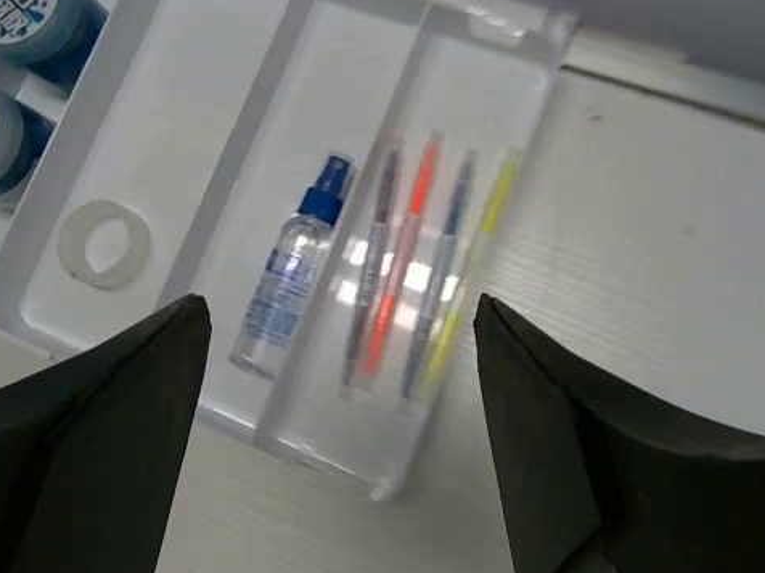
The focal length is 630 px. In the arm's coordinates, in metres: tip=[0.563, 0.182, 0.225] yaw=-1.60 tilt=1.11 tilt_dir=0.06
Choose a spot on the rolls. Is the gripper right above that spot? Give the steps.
Rolls: pixel (28, 4)
Spot straight below the gripper: (419, 351)
Error right in the image ≈ -0.213 m
Error up in the image ≈ 0.187 m
Image right, in the arm's axes = (cos(yaw), sin(yaw)) = (cos(-1.60), sin(-1.60)) = (-0.029, -1.000)
Image up, in the arm's axes = (-sin(yaw), cos(yaw)) = (1.000, -0.029)
Move = error right · image right + error up · image up = -0.213 · (-0.029, -1.000) + 0.187 · (1.000, -0.029) = (0.193, 0.208) m
Target = tip + move = (0.563, 0.182) + (0.193, 0.208) = (0.756, 0.390) m
Distance to move = √(0.193² + 0.208²) = 0.284 m
Lined up (within 0.02 m)? 0.284 ≥ 0.02, so no
